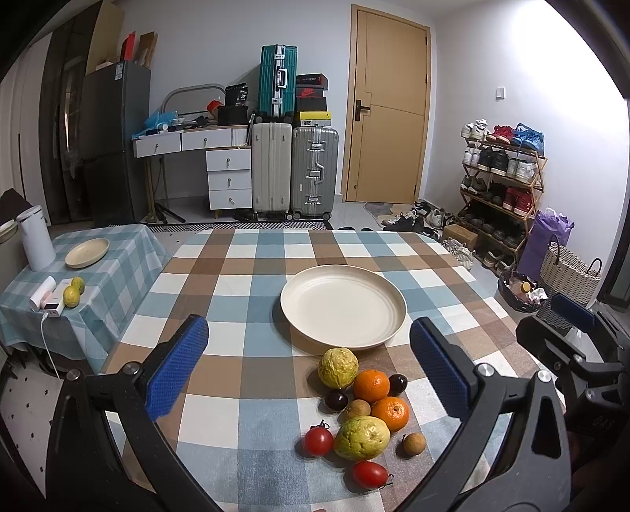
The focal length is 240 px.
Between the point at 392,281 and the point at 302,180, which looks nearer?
the point at 392,281

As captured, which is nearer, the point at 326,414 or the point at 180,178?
the point at 326,414

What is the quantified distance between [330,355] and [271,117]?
2.107 meters

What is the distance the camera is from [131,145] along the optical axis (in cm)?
171.9

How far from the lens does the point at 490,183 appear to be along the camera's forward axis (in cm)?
166.6

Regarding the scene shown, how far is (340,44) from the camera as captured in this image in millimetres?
2008

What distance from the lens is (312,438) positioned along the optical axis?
0.216 m

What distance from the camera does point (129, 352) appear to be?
292 mm

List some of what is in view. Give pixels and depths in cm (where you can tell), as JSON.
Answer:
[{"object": "cream plate", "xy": [343, 309], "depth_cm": 45.8}, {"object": "smaller plate", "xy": [87, 252]}, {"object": "worktop", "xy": [244, 276], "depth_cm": 55.2}]

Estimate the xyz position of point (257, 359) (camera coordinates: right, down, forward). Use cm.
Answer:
(-8.1, 17.9, 34.9)

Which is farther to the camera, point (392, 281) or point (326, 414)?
point (392, 281)

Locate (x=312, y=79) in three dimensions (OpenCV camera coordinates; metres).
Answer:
(0.041, -1.598, 1.916)

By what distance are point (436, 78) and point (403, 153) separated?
1.228 meters

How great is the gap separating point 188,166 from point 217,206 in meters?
0.724

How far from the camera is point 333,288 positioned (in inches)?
20.22

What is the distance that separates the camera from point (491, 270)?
1.643 metres

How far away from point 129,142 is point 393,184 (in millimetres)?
3080

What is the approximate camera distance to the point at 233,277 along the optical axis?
1.788 feet
